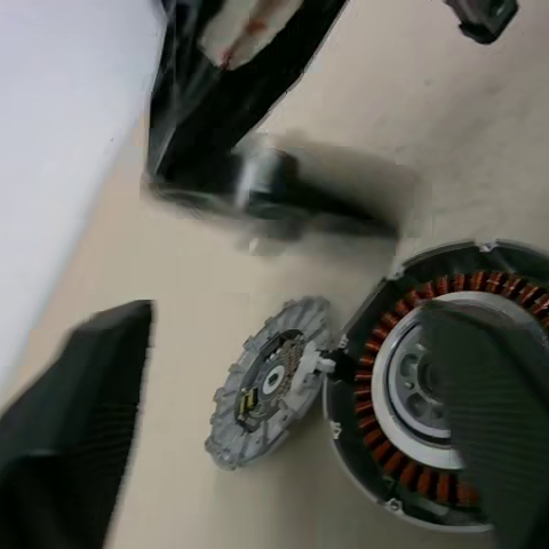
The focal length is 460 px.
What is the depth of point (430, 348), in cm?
10.5
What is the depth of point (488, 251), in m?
0.14
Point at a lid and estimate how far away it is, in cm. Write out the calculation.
Position in the image: (273, 383)
Edge pixels: (221, 467), (323, 299)
Apparent size = √((323 - 221)² + (467 - 299)²) = 197 px
Real size ≈ 8.3 cm
Distance = focal length × real size / apparent size = 460 × 8.3 / 197 = 19.4 cm
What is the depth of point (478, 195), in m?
0.19
